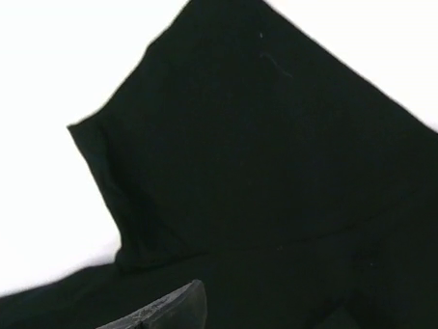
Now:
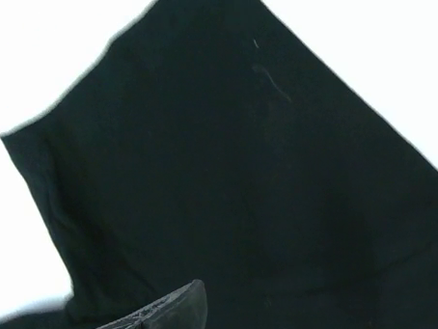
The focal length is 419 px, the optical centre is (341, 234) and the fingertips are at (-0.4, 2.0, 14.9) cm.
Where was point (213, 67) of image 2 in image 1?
[228, 58]
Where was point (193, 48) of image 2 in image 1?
[211, 44]
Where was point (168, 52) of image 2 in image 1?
[192, 50]
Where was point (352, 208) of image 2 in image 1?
[349, 163]
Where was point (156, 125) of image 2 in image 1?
[185, 109]
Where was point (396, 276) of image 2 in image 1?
[391, 217]
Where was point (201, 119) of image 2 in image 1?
[220, 100]
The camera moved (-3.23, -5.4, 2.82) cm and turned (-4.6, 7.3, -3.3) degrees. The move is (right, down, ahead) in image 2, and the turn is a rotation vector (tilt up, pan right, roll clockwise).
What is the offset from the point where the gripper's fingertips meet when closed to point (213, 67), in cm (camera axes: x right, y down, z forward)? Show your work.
Match in image 1: (228, 58)
Lens distortion: small
With the camera's turn undone = (228, 58) rotated by (4.6, -7.3, 3.3) degrees = (175, 0)
Shift in y = 0 - 67 = -67 px
Pixels from centre = 0 - 234 = -234 px
Depth = (focal length * move down - pixels from centre * move ahead) / shift = (419 * (-5.4) - (-234) * 2.82) / (-67) = (-2262.6 - (-659.88)) / (-67) = -1602.72 / (-67) = 23.9 cm
Right of the camera = (x - centre x) * depth / focal length = (213 - 341) * 23.9 / 419 = -7.3 cm
Down from the camera = (y - centre y) * depth / focal length = (67 - 234) * 23.9 / 419 = -9.5 cm
Offset = (right, down, depth) - fingertips = (-7.3, -9.5, 23.9) - (-0.4, 2.0, 14.9) = (-6.9, -11.5, 9.0) cm
Would the fingertips close on that exact spot? no
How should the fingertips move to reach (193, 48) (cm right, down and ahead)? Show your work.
Match in image 1: (211, 44)
Lens distortion: small
With the camera's turn undone = (211, 44) rotated by (4.6, -7.3, 3.3) degrees = (156, -19)
Shift in y = -19 - 48 = -67 px
Pixels from centre = -19 - 234 = -253 px
Depth = (focal length * move down - pixels from centre * move ahead) / shift = (419 * (-5.4) - (-253) * 2.82) / (-67) = (-2262.6 - (-713.46)) / (-67) = -1549.14 / (-67) = 23.1 cm
Right of the camera: about -8.3 cm
Down from the camera: about -10.4 cm
Offset = (right, down, depth) - fingertips = (-8.3, -10.4, 23.1) - (-0.4, 2.0, 14.9) = (-7.9, -12.4, 8.2) cm
Would the fingertips close on that exact spot? no
